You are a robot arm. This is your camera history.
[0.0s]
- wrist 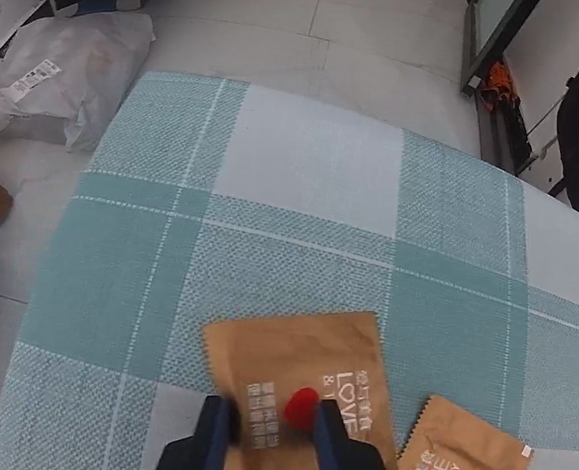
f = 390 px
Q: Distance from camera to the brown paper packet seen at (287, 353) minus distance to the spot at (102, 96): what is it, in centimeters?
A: -47.6 centimetres.
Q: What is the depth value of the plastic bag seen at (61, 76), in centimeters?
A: 56.1 centimetres.
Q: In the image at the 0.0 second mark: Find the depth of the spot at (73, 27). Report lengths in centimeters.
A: 63.7 centimetres.
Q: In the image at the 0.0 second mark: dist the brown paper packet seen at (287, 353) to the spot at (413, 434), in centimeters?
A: 5.5 centimetres.
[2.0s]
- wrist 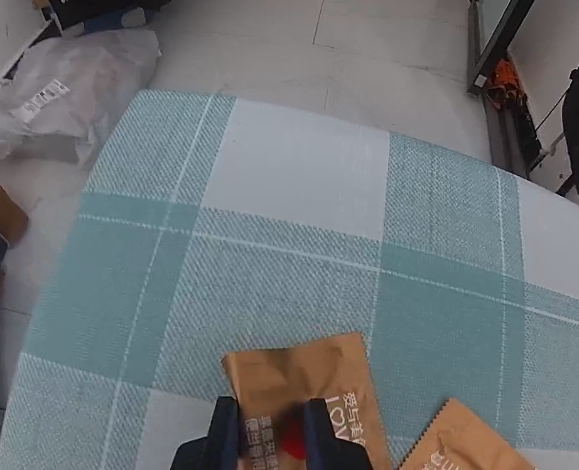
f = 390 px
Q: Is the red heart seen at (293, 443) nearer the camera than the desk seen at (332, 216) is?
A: Yes.
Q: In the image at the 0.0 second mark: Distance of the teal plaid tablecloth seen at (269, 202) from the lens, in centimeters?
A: 15.1 centimetres.
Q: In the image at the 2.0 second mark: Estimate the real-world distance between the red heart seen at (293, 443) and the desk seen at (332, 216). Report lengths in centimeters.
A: 8.9 centimetres.
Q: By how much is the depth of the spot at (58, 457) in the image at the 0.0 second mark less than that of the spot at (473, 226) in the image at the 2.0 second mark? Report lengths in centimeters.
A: 6.5 centimetres.
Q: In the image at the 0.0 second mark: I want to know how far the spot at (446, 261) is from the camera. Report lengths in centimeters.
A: 15.4 centimetres.
